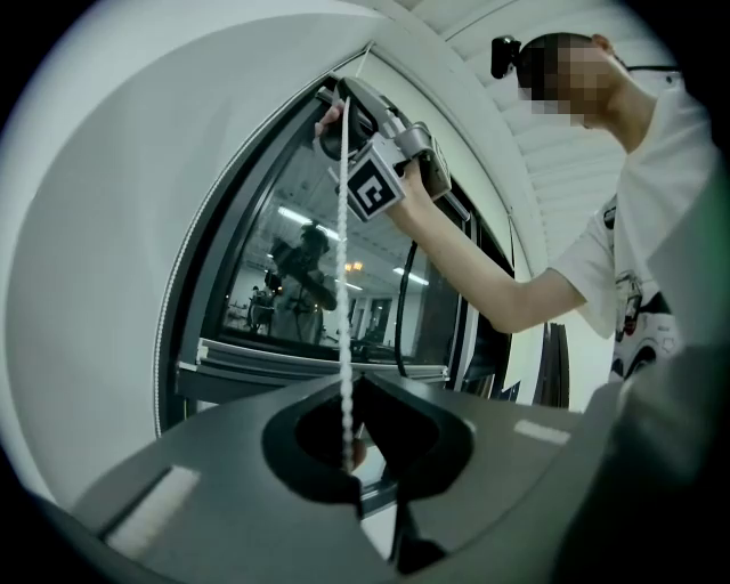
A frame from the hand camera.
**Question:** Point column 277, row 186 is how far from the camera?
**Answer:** 31.2 centimeters

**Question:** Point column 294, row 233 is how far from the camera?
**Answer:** 33.3 centimeters

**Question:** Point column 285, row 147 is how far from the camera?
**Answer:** 30.3 centimeters

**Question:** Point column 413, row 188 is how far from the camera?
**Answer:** 17.6 centimeters

